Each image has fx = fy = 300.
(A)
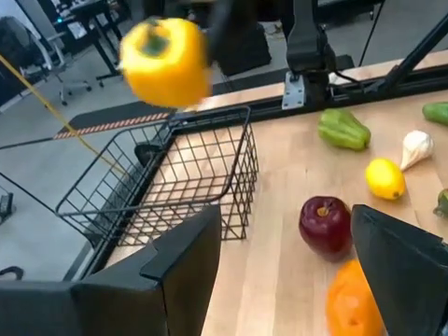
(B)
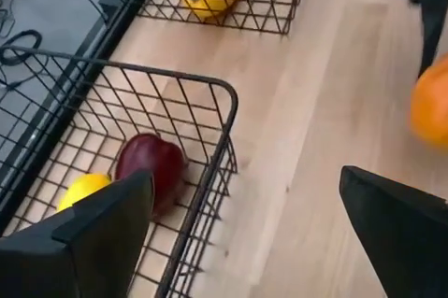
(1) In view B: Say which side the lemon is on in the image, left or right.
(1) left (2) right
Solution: (1) left
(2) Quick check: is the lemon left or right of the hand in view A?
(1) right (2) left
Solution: (1) right
